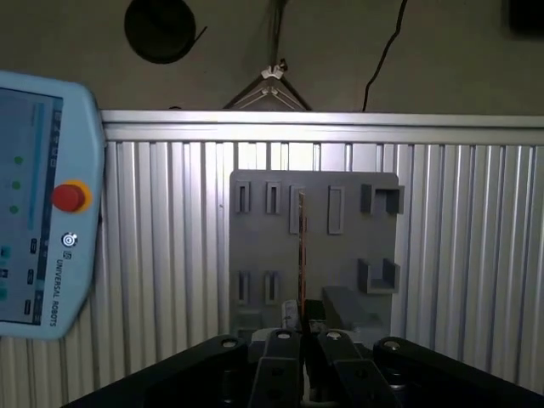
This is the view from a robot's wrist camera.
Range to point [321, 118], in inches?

16.0

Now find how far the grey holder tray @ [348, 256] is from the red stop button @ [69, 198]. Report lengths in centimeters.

32.3

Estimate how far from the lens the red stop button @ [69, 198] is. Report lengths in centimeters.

35.0

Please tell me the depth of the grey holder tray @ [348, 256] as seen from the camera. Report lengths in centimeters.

41.7

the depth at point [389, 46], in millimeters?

1223

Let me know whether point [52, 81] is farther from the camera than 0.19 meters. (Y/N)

Y

